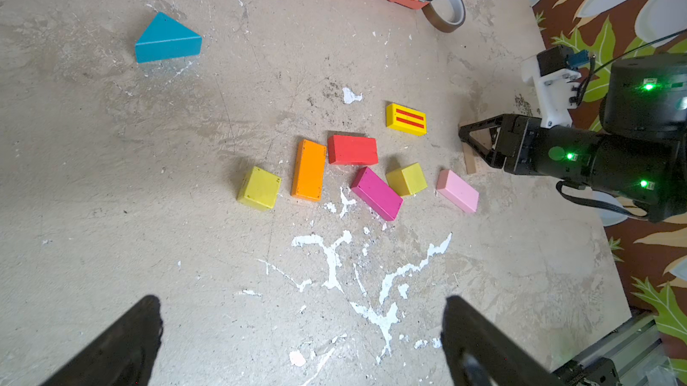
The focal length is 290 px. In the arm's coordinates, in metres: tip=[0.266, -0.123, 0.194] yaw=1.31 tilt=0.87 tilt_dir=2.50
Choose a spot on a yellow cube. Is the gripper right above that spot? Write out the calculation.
Yellow cube: pixel (262, 183)
Going straight down, the gripper lands at: (213, 277)
Gap right in the picture ≈ 0.031 m
Gap up in the picture ≈ 0.074 m
Picture right, in the arm's axes = (cos(yaw), sin(yaw)) = (cos(1.31), sin(1.31)) = (0.258, 0.966)
Picture up, in the arm's axes = (-sin(yaw), cos(yaw)) = (-0.966, 0.258)
Move = gap right × picture right + gap up × picture up = 0.031 × (0.258, 0.966) + 0.074 × (-0.966, 0.258) = (-0.063, 0.049) m
Target = tip + move = (0.266, -0.123) + (-0.063, 0.049) = (0.203, -0.074) m
Distance to move = √((-0.063)² + 0.049²) = 0.080 m
Lined up (within 0.02 m)? 0.080 ≥ 0.02, so no
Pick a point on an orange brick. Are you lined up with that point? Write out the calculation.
Orange brick: pixel (307, 183)
Going straight down, the gripper lands at: (213, 277)
Gap right in the picture ≈ 0.084 m
Gap up in the picture ≈ 0.081 m
Picture right, in the arm's axes = (cos(yaw), sin(yaw)) = (cos(1.31), sin(1.31)) = (0.258, 0.966)
Picture up, in the arm's axes = (-sin(yaw), cos(yaw)) = (-0.966, 0.258)
Move = gap right × picture right + gap up × picture up = 0.084 × (0.258, 0.966) + 0.081 × (-0.966, 0.258) = (-0.057, 0.102) m
Target = tip + move = (0.266, -0.123) + (-0.057, 0.102) = (0.209, -0.021) m
Distance to move = √((-0.057)² + 0.102²) = 0.117 m
Lined up (within 0.02 m)? 0.117 ≥ 0.02, so no
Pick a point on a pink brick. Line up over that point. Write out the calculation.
Pink brick: pixel (369, 187)
Going straight down, the gripper lands at: (213, 277)
Gap right in the picture ≈ 0.163 m
Gap up in the picture ≈ 0.084 m
Picture right, in the arm's axes = (cos(yaw), sin(yaw)) = (cos(1.31), sin(1.31)) = (0.258, 0.966)
Picture up, in the arm's axes = (-sin(yaw), cos(yaw)) = (-0.966, 0.258)
Move = gap right × picture right + gap up × picture up = 0.163 × (0.258, 0.966) + 0.084 × (-0.966, 0.258) = (-0.039, 0.179) m
Target = tip + move = (0.266, -0.123) + (-0.039, 0.179) = (0.227, 0.056) m
Distance to move = √((-0.039)² + 0.179²) = 0.183 m
Lined up to begin with (within 0.02 m)? 0.183 ≥ 0.02, so no
